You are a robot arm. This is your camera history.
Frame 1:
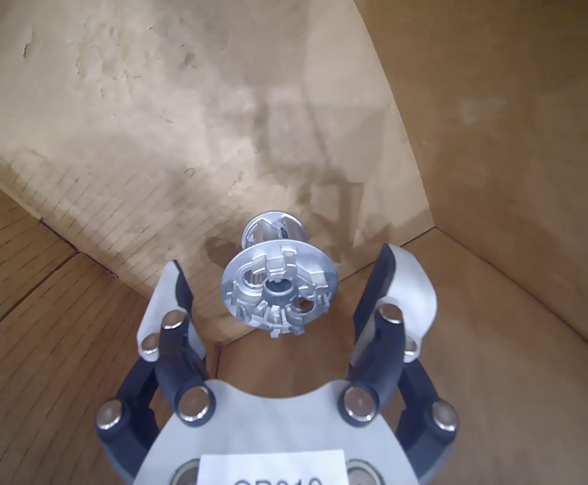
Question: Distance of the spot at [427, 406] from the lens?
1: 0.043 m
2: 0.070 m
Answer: 2

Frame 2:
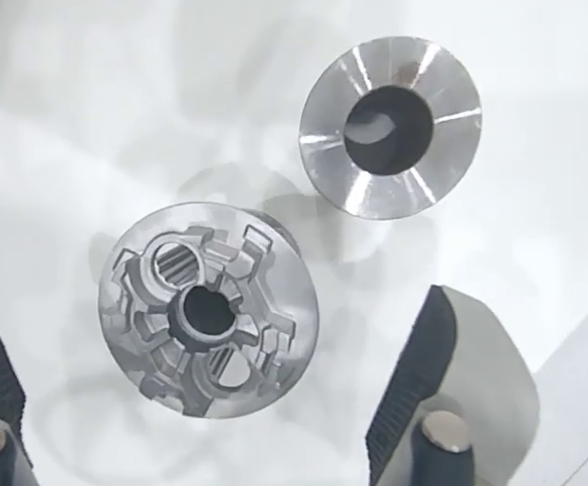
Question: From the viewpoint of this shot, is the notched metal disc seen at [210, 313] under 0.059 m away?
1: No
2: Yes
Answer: 1

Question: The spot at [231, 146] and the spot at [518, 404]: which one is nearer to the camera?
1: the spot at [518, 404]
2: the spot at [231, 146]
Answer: 1

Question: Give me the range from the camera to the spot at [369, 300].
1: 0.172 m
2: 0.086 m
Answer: 1

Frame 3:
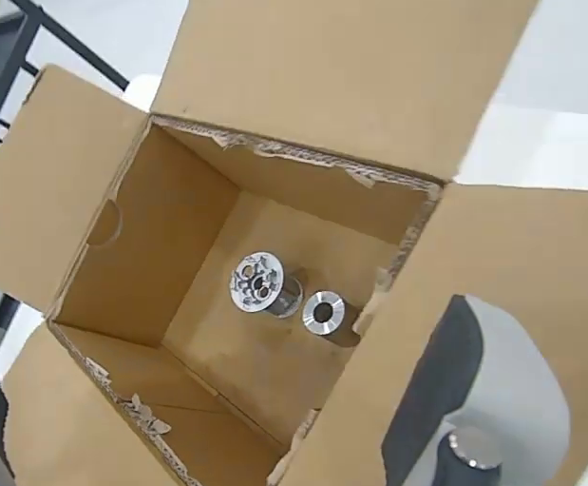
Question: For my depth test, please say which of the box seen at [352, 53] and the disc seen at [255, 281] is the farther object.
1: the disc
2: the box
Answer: 1

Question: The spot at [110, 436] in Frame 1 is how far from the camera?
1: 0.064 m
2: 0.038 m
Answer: 1

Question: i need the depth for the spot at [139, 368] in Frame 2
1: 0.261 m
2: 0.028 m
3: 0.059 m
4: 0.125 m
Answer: 4

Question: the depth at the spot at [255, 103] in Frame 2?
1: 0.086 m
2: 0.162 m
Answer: 2

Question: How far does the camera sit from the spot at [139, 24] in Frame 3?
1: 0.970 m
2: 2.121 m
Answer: 2

